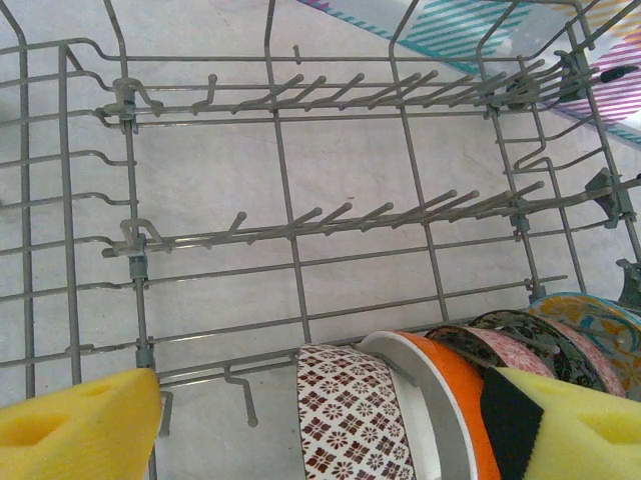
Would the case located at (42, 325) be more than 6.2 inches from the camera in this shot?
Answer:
I can't tell, because I don't see any case.
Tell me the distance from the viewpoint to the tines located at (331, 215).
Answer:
About 12.7 inches.
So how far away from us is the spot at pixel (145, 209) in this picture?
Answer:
About 12.1 inches.
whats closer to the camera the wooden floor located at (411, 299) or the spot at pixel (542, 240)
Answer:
I don't see any wooden floor in this image.
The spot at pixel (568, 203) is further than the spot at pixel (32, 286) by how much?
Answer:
About 2.3 inches.
